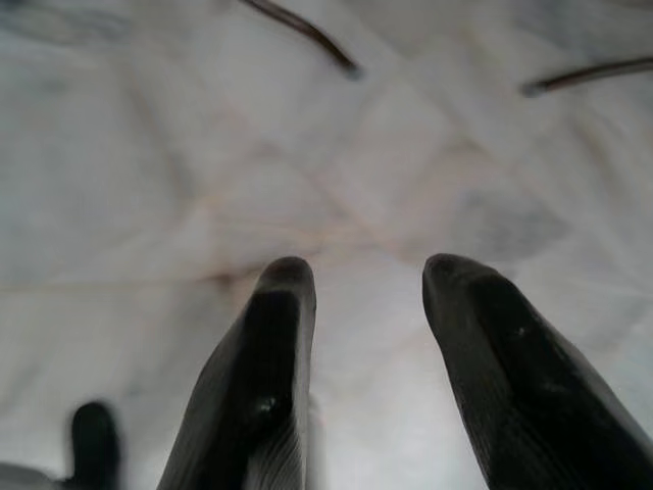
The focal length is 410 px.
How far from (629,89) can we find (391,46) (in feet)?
1.55

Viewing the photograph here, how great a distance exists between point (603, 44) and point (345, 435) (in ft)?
2.90

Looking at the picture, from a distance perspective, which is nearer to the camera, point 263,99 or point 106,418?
point 106,418

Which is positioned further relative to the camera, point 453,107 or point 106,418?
point 453,107

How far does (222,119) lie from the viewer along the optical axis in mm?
757

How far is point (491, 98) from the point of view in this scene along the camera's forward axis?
0.79 m

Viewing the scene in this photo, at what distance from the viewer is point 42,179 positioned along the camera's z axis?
2.446 feet

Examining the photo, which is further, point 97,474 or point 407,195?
point 407,195

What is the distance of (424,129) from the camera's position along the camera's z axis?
30.32 inches

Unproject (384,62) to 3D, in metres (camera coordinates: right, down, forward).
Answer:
(0.111, -0.337, 0.789)

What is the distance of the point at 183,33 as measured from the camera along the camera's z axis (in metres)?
0.78

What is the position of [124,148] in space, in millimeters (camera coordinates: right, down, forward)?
(-366, -164, 749)

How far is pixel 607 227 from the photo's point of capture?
0.76m

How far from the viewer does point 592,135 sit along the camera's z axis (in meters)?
0.78

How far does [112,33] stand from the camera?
777 mm

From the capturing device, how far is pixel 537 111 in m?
0.79

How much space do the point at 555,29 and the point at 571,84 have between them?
4.81 inches

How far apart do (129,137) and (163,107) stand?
8.3 cm

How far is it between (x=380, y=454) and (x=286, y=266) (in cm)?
61.9

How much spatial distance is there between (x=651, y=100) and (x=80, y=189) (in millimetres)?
1094

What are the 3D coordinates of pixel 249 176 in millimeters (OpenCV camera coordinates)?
(-136, -112, 737)
